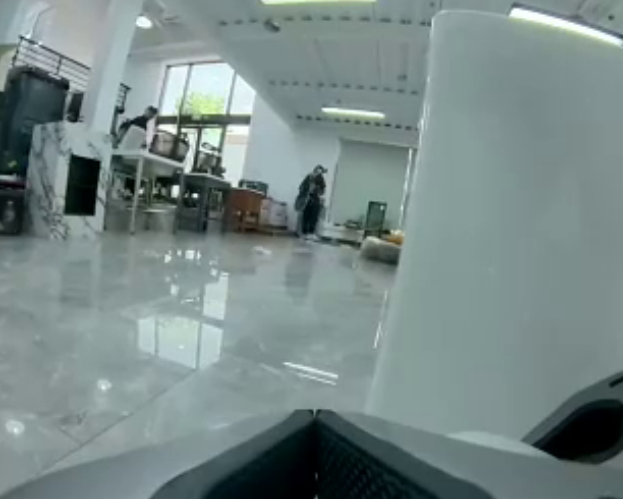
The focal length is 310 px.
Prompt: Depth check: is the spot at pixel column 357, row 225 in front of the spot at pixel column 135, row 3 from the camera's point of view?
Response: no

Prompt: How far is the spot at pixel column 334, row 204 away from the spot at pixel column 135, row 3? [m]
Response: approximately 4.10 m

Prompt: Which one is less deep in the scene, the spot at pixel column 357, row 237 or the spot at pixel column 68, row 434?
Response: the spot at pixel column 68, row 434

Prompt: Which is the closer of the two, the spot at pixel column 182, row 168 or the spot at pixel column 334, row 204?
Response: the spot at pixel column 182, row 168

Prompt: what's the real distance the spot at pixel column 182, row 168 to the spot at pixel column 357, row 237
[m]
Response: approximately 3.18 m

